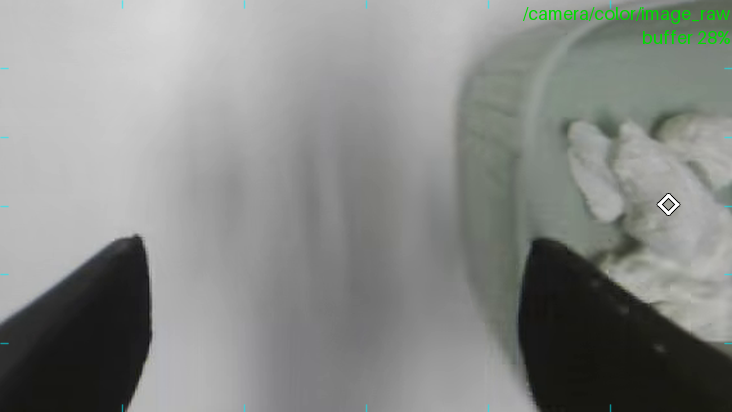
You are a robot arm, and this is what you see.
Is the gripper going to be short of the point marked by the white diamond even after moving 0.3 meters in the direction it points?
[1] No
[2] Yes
1
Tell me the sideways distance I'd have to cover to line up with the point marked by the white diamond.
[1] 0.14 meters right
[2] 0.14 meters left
1
